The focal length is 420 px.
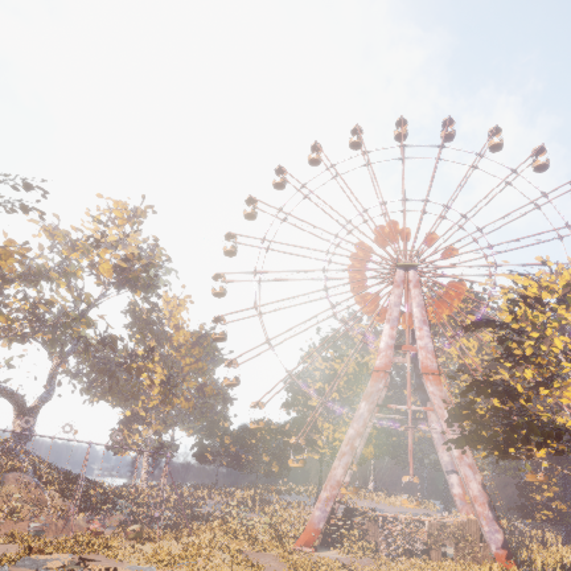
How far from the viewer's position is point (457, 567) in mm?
28443

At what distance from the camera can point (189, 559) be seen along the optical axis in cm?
2162

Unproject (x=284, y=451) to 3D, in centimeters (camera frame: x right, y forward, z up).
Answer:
(-2, 5625, -2330)

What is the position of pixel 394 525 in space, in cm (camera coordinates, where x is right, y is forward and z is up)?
(905, 3269, -1996)

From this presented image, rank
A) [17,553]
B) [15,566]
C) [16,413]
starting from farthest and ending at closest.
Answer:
[16,413]
[17,553]
[15,566]

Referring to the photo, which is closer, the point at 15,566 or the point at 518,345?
the point at 15,566

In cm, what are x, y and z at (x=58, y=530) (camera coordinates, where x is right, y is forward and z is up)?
(-1659, 2931, -1812)

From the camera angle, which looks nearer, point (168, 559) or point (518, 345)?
point (168, 559)

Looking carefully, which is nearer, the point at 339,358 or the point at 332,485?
the point at 332,485

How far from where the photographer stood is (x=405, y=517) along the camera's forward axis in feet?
109

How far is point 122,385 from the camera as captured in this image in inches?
2329

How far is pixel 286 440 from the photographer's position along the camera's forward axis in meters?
53.3

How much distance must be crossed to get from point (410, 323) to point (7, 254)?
36.8 m

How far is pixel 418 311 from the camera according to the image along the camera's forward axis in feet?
133

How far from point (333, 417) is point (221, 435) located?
76.5ft

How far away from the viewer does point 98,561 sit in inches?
800

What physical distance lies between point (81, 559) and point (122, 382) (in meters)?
36.7

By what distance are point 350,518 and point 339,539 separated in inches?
78.7

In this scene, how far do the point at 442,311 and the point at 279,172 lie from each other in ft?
90.1

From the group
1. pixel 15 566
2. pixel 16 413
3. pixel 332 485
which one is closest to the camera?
pixel 15 566

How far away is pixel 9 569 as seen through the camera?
17229mm

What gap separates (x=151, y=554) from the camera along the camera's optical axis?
77.9 ft

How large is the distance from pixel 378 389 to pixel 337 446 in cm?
1203
